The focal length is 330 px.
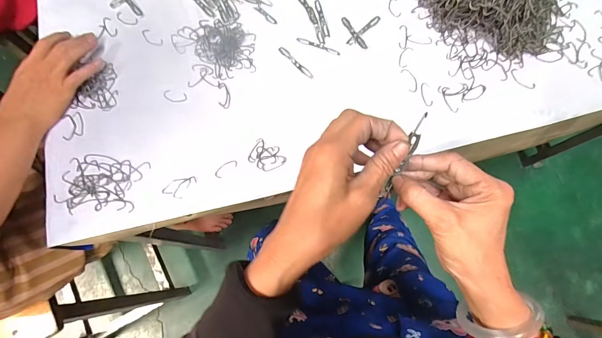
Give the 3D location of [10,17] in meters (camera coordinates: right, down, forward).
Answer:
(-0.625, -0.326, 0.710)

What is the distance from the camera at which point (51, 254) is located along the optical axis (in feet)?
1.63

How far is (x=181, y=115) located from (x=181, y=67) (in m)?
0.08

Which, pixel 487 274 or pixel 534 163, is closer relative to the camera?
pixel 487 274

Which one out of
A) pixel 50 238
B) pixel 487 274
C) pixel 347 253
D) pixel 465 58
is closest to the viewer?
pixel 487 274

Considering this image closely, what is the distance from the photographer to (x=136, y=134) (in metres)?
0.46

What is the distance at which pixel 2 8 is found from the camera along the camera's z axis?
2.271ft

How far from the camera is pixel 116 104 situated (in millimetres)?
476

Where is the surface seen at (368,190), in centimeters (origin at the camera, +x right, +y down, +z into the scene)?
(4.6, 1.5, 22.7)

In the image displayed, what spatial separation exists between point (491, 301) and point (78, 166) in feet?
1.64

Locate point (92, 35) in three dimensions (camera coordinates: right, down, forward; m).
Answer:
(-0.308, -0.197, 0.485)

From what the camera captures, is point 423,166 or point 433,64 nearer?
point 423,166

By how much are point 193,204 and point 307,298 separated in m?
0.21

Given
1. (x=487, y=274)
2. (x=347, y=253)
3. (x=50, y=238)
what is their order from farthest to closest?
(x=347, y=253) > (x=50, y=238) > (x=487, y=274)

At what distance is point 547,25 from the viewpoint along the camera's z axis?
0.48 meters

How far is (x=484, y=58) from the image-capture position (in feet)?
1.57

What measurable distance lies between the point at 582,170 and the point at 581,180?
0.145 feet

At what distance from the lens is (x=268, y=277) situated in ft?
0.76

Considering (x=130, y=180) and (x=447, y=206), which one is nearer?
(x=447, y=206)

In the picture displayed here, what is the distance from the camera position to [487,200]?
0.815ft

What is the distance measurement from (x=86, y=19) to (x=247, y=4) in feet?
0.82

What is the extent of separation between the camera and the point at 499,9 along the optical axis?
0.44 metres

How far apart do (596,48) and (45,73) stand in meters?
0.78
